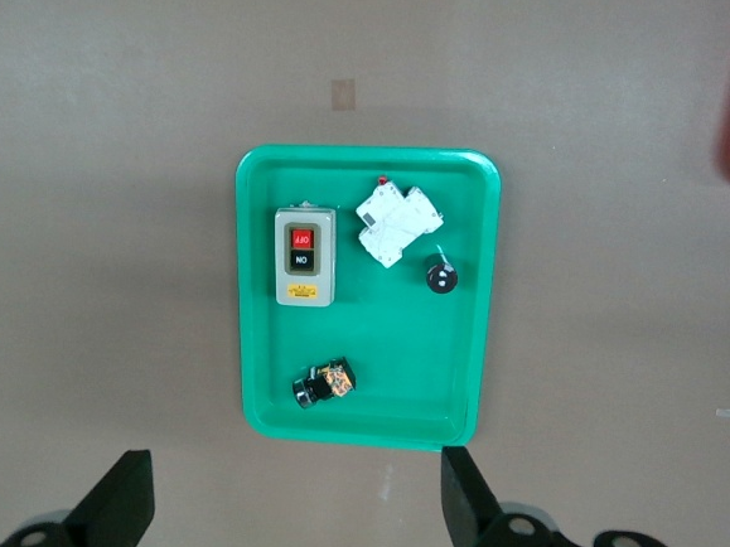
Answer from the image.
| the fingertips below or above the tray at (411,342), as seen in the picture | below |
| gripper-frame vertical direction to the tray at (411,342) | down |
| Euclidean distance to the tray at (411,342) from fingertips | 39.6 cm |
